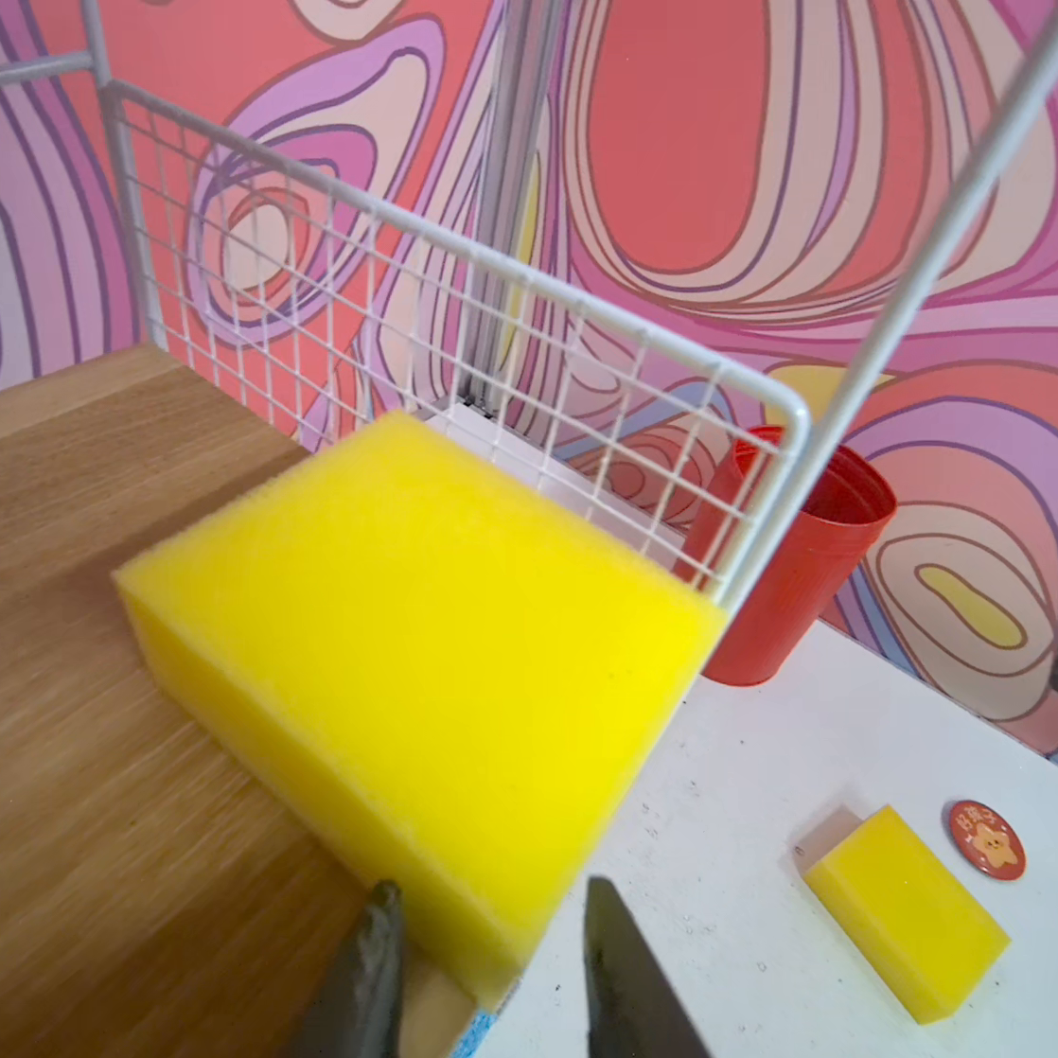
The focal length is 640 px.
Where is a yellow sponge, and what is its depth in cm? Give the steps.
Pixel: (419, 644)
Edges: (273, 480), (610, 817)
Apparent size = sqrt((610 - 273)^2 + (817 - 480)^2) = 477 px
Actual size: about 8.5 cm
Distance from the camera = focal length * actual size / apparent size = 640 * 8.5 / 477 = 11.4 cm
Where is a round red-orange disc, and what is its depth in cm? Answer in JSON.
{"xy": [980, 830], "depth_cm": 43.1}
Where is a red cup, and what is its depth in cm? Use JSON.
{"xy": [803, 597], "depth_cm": 42.5}
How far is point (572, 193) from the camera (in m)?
0.583
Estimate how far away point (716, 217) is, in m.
0.518
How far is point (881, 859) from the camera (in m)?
0.380
